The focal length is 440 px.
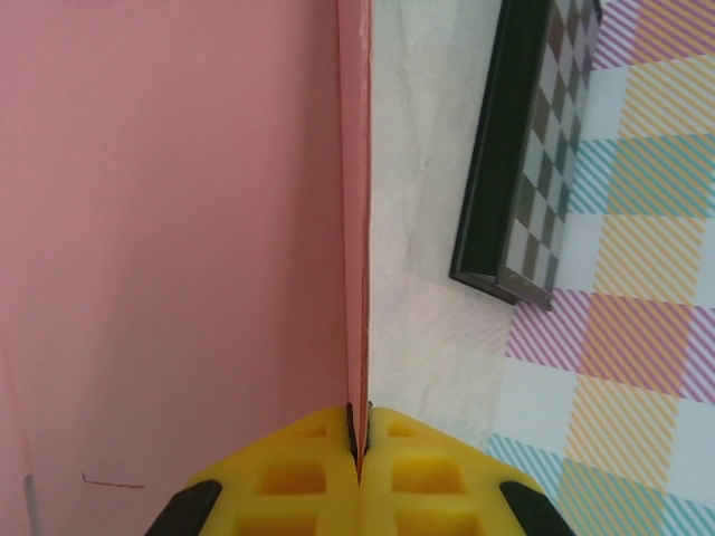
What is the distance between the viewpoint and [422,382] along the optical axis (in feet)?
1.167

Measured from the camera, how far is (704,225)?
16.63 inches

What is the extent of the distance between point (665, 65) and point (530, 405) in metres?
0.398

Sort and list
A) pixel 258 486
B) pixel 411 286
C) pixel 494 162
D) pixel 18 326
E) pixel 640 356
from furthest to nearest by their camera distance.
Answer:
1. pixel 640 356
2. pixel 494 162
3. pixel 411 286
4. pixel 18 326
5. pixel 258 486

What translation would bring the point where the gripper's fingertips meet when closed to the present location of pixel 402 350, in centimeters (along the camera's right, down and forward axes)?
(3.6, 2.4, 23.1)

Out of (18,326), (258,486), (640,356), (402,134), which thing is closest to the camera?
(258,486)

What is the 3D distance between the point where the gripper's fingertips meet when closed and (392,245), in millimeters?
212

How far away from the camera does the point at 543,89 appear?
0.381m

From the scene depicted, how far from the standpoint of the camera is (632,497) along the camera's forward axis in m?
0.413

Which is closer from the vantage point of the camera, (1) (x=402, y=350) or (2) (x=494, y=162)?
(1) (x=402, y=350)

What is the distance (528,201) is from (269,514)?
0.377 metres

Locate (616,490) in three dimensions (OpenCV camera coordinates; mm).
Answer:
(256, 215, 421)

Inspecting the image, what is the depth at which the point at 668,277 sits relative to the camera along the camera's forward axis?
0.431 meters

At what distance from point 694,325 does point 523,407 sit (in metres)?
0.182

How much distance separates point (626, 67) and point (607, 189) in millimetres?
145

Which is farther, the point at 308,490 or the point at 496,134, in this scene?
the point at 496,134

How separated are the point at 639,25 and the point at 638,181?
0.616 feet

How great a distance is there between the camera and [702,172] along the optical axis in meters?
0.432

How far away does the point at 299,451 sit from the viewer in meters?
0.071

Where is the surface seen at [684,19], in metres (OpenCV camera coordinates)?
(0.357, -0.269, 0.469)

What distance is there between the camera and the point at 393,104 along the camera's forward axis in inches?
11.02

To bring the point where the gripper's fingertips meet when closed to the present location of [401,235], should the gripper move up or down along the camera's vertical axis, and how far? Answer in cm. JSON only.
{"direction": "up", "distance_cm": 5.9}

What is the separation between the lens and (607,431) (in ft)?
1.428

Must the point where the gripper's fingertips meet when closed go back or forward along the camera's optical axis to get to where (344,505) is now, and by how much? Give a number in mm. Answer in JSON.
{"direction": "back", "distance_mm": 36}

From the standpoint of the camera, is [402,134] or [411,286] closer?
[402,134]

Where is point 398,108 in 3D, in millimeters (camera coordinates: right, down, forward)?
(30, -105, 285)

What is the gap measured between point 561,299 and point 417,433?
463 mm
